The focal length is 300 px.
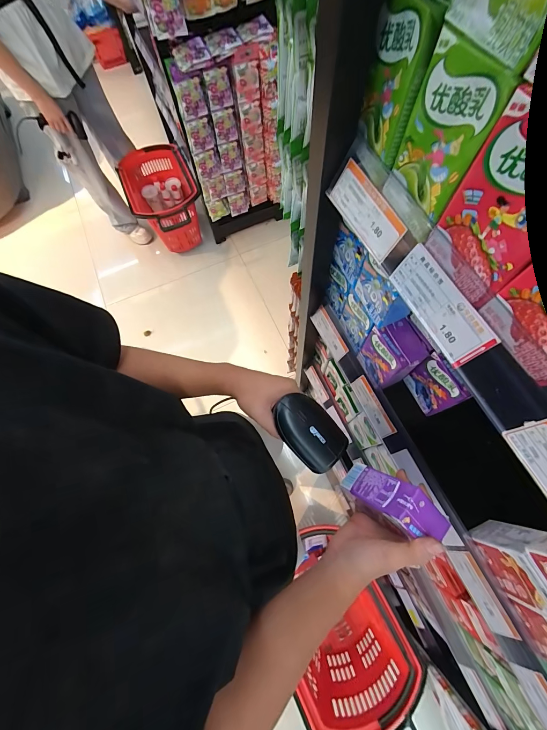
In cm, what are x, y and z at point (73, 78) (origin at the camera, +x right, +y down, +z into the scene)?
(-84.0, -120.6, 125.3)

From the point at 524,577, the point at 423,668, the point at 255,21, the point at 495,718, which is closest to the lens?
the point at 524,577

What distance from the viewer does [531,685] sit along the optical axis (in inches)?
13.19

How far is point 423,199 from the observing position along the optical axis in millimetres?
224

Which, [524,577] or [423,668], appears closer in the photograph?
[524,577]

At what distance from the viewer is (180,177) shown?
1791 mm

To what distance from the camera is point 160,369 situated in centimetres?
39.0

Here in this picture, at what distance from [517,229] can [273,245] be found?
70.51 inches

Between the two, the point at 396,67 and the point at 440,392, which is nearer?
the point at 396,67

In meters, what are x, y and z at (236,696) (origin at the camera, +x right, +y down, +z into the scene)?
(-0.035, 0.308, 0.277)

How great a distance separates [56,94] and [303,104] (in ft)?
5.07

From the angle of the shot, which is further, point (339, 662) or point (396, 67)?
point (339, 662)

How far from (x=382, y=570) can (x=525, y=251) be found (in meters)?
0.32

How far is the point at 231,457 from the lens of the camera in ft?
1.34

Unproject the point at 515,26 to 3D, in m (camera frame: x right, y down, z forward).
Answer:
(0.113, -0.159, 0.140)

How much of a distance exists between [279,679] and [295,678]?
0.056 ft

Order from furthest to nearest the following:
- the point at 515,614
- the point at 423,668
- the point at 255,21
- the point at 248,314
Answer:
the point at 248,314, the point at 255,21, the point at 423,668, the point at 515,614

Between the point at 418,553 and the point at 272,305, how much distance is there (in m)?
1.62

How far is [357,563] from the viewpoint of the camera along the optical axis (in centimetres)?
32.5

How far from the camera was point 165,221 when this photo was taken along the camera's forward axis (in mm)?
1548

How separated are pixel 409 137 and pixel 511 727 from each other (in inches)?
34.95

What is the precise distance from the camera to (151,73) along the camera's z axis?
1.72 metres

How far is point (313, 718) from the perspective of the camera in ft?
2.59
